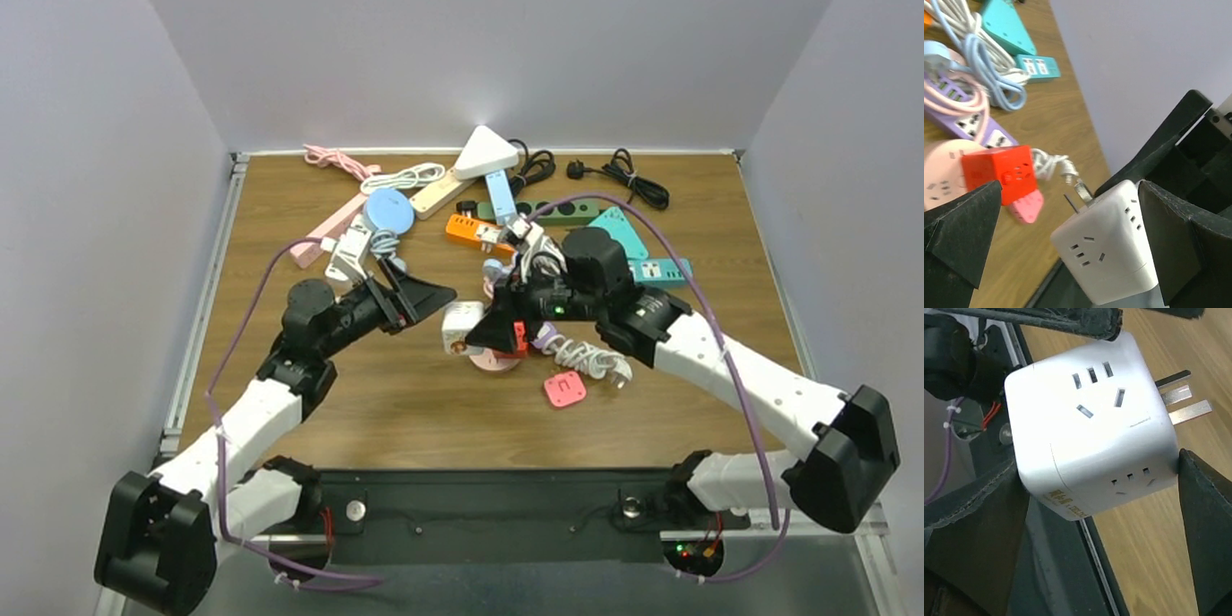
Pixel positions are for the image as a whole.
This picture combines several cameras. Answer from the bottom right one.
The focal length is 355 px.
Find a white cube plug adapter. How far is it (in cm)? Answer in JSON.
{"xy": [1093, 438], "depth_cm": 12.4}
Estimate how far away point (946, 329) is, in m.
0.40
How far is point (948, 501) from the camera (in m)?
0.10
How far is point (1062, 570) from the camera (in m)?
0.40
